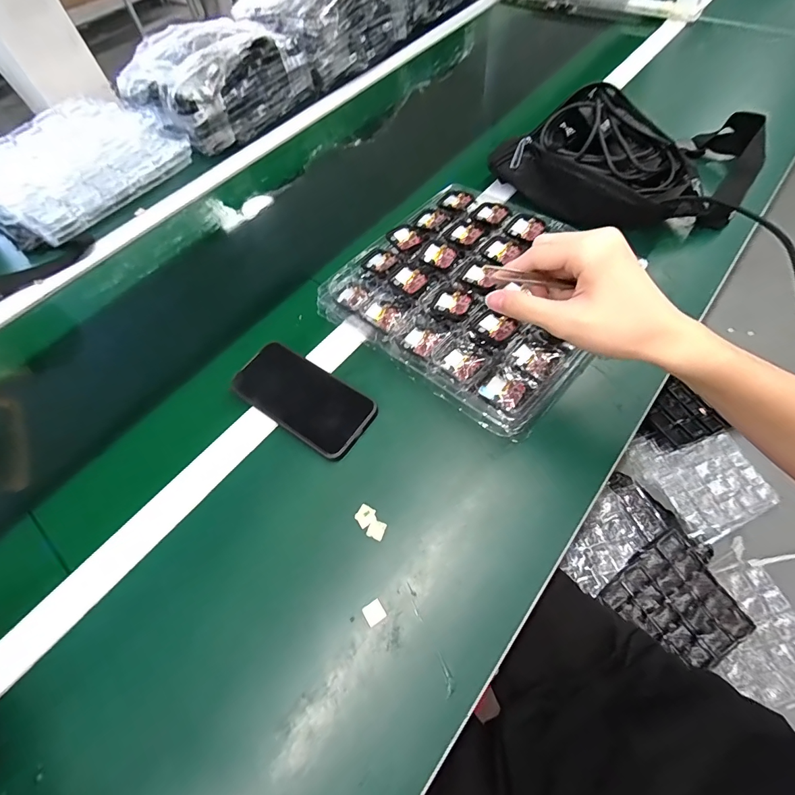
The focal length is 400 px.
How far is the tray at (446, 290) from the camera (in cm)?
46.8
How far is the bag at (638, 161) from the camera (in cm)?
52.3
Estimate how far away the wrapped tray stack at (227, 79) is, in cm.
76.0
